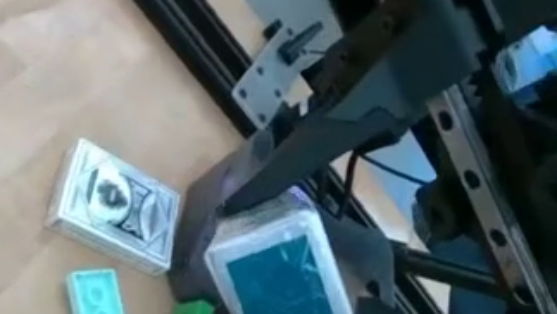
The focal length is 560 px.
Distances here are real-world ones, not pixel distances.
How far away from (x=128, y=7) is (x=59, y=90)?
0.136 meters

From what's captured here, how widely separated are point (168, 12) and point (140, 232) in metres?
0.236

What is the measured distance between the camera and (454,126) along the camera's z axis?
0.590 feet

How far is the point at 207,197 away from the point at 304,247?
348 mm

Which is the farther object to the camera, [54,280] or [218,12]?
[218,12]

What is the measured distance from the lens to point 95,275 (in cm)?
35.2

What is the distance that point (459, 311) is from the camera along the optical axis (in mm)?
762

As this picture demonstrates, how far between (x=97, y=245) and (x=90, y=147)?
69 mm

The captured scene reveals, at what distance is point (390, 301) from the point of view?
50.4 cm

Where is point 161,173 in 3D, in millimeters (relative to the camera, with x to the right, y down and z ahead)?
(-96, 14, 451)

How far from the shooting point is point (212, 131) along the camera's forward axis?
20.82 inches

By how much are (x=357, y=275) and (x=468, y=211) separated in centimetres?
34.6

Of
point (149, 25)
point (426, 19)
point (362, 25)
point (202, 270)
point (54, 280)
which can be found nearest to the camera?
point (426, 19)

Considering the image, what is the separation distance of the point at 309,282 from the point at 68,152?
1.106ft

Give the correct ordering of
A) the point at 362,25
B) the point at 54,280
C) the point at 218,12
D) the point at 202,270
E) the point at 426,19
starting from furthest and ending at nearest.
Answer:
the point at 218,12, the point at 202,270, the point at 54,280, the point at 362,25, the point at 426,19

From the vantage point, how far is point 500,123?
0.175 meters

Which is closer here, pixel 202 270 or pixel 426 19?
pixel 426 19

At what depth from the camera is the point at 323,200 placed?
56.6 centimetres

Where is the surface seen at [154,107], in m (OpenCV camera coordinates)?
(-0.107, -0.041, 0.481)

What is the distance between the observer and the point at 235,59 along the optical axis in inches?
23.02

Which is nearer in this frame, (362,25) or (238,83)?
(362,25)

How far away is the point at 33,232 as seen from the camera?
0.342m

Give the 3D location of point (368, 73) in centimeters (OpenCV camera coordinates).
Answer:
(2.4, -2.2, 15.5)
